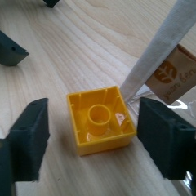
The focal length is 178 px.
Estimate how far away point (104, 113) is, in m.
0.094
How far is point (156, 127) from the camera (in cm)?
7.4
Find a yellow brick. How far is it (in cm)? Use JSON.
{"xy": [99, 118], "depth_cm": 9.9}
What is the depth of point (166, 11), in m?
0.188
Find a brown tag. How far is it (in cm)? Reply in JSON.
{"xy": [177, 73], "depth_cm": 8.3}
